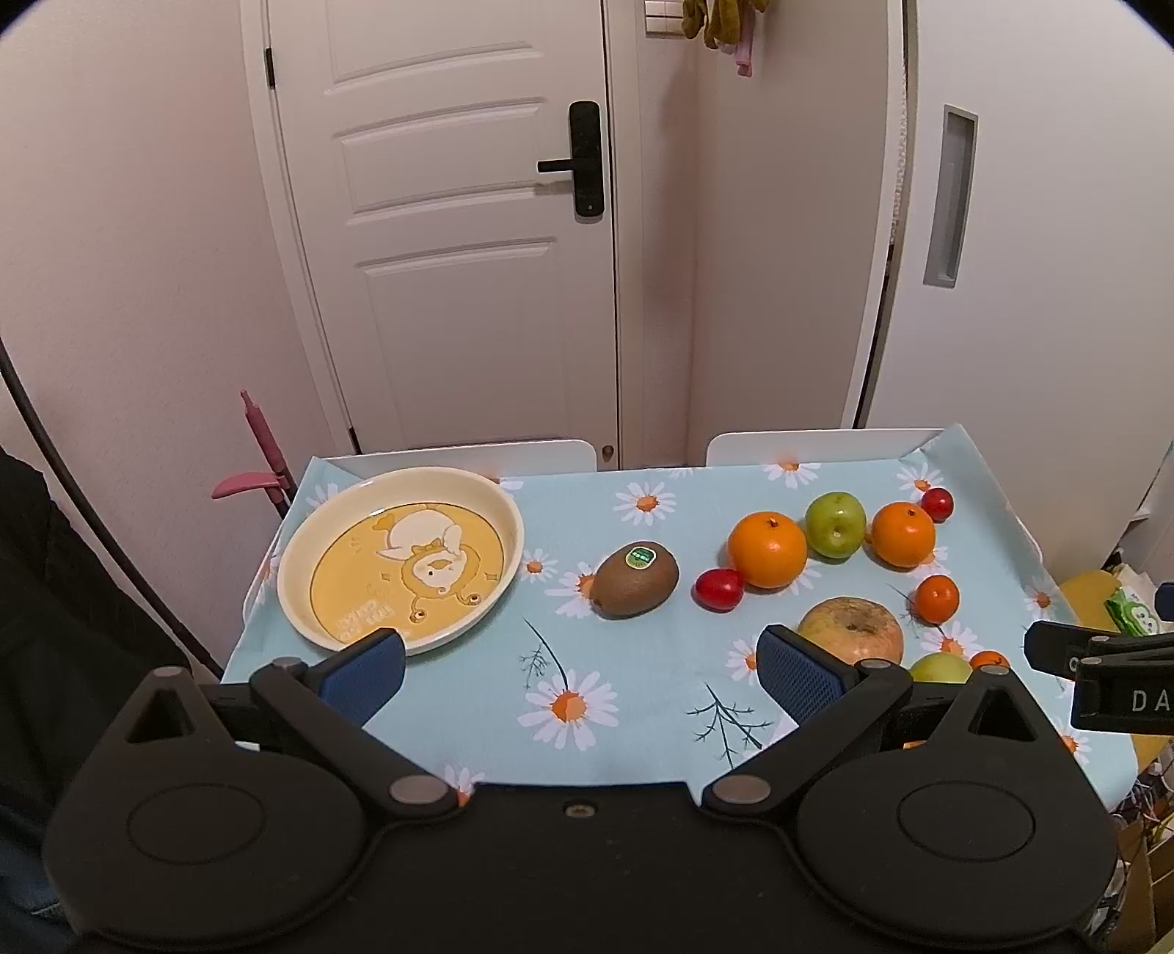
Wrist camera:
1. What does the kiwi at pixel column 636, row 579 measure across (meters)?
0.067 meters
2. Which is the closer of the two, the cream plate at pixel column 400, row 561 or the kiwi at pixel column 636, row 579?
The kiwi
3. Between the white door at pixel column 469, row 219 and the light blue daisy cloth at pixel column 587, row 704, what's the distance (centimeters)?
114.8 centimeters
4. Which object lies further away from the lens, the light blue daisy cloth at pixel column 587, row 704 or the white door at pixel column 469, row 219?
The white door
